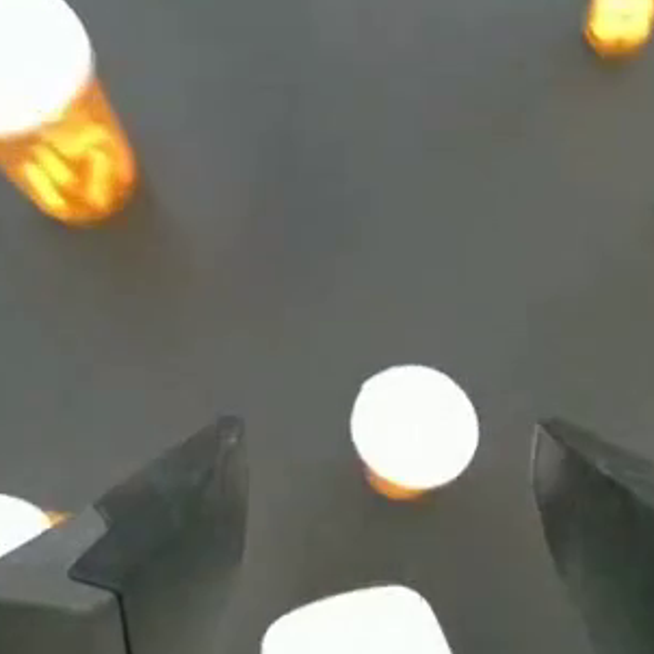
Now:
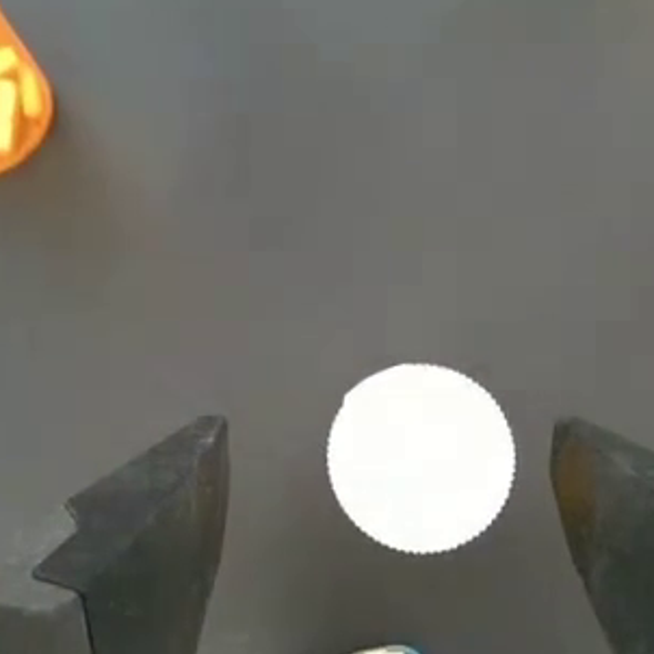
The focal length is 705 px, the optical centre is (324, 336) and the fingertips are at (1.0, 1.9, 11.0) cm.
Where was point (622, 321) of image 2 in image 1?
[561, 351]
